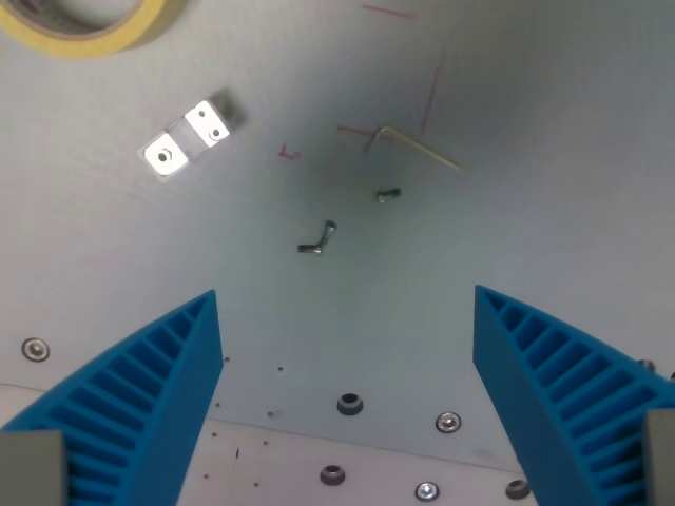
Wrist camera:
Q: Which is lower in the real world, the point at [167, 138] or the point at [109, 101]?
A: The point at [109, 101]
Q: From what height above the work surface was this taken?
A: Approx. 15 in
